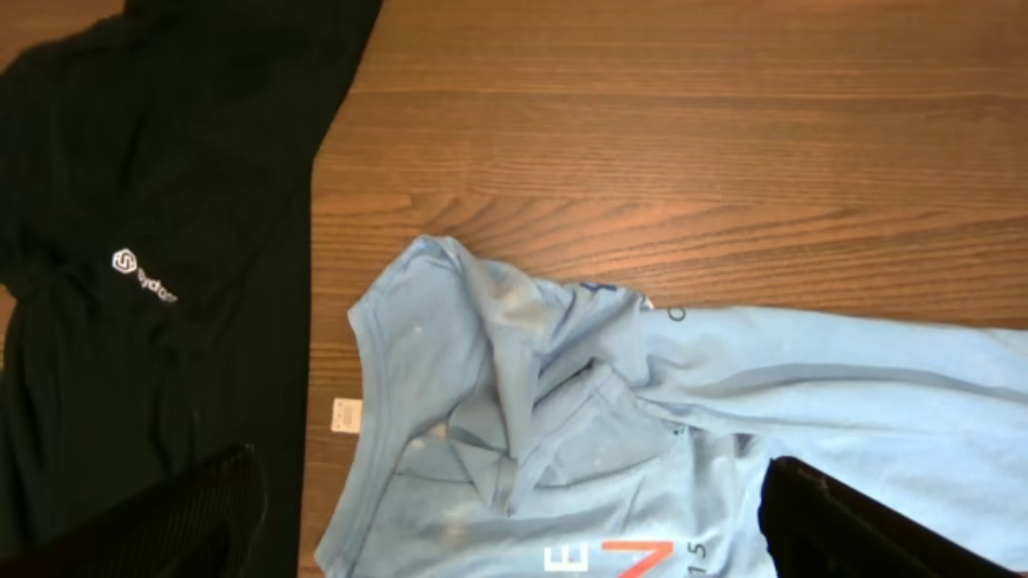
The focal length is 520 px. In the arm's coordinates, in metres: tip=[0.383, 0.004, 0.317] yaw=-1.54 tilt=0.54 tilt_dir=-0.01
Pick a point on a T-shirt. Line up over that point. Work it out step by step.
T-shirt: pixel (580, 418)
Where the gripper would land: (501, 366)
Gap right in the image: about 0.060 m
Gap up in the image: about -0.037 m
Image right, in the arm's axes = (cos(yaw), sin(yaw)) = (cos(-1.54), sin(-1.54)) = (0.031, -1.000)
Image up, in the arm's axes = (-sin(yaw), cos(yaw)) = (1.000, 0.031)
Move = gap right * image right + gap up * image up = 0.060 * (0.031, -1.000) + (-0.037) * (1.000, 0.031) = (-0.035, -0.061) m
Target = tip + move = (0.383, 0.004) + (-0.035, -0.061) = (0.348, -0.057) m
Distance to move = sqrt((-0.035)^2 + (-0.061)^2) = 0.070 m
Lined up before moving (within 0.02 m)? 0.070 >= 0.02, so no
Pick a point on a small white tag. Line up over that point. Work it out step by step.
Small white tag: pixel (344, 407)
Where the gripper would land: (501, 366)
Gap right in the image: about -0.124 m
Gap up in the image: about -0.033 m
Image right, in the arm's axes = (cos(yaw), sin(yaw)) = (cos(-1.54), sin(-1.54)) = (0.031, -1.000)
Image up, in the arm's axes = (-sin(yaw), cos(yaw)) = (1.000, 0.031)
Move = gap right * image right + gap up * image up = -0.124 * (0.031, -1.000) + (-0.033) * (1.000, 0.031) = (-0.037, 0.123) m
Target = tip + move = (0.383, 0.004) + (-0.037, 0.123) = (0.346, 0.127) m
Distance to move = sqrt((-0.037)^2 + 0.123^2) = 0.128 m
Lined up before moving (within 0.02 m)? 0.128 >= 0.02, so no
